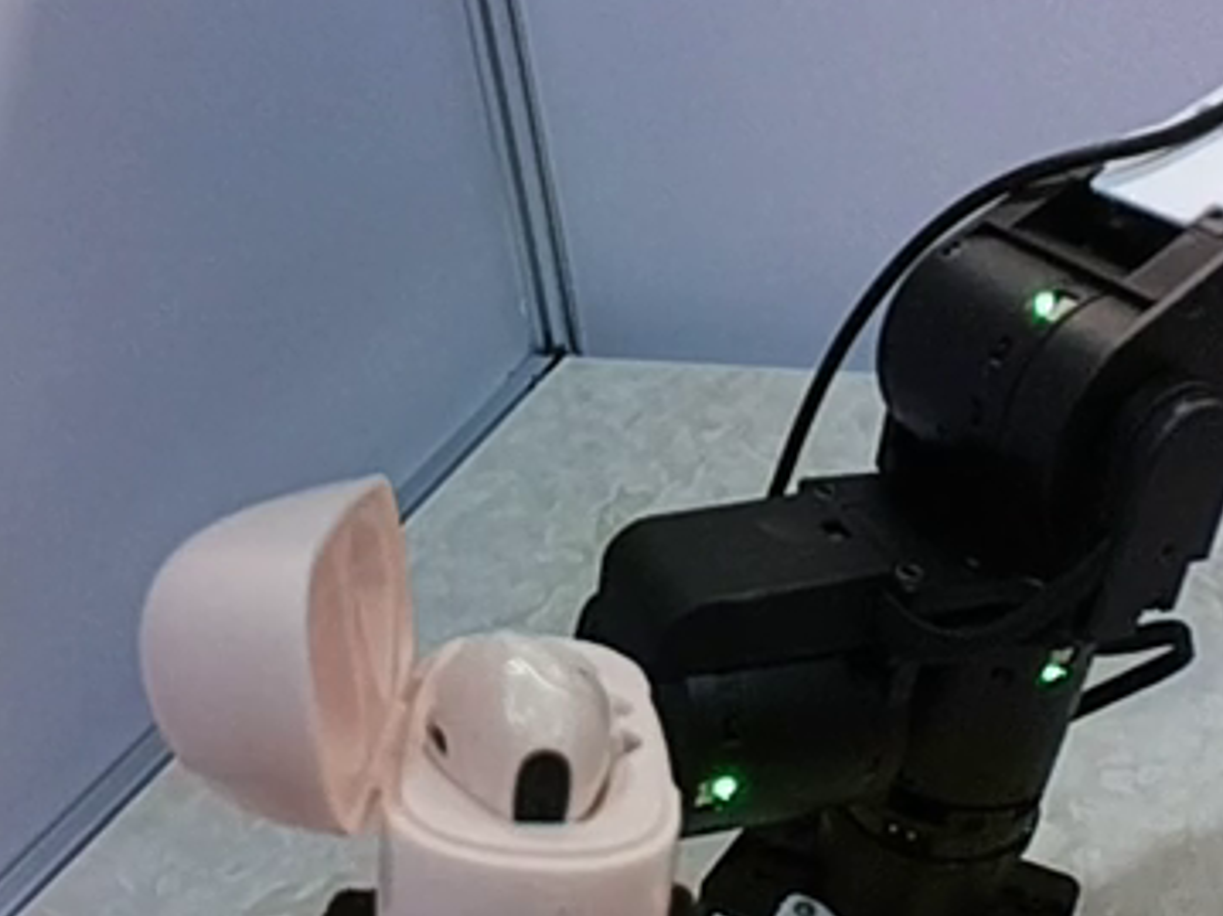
Prompt: Say right or left: which way should the pink charging case @ <291, 689> move to be centred horizontally in this photo?
Response: right

Prompt: Quick check: is the earbud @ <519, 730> narrow enough for fingers that open to 26 millimeters? Yes or no?
Response: yes

Prompt: If the pink charging case @ <291, 689> stays put, which way does the earbud go to reach it, right or left?
Response: left

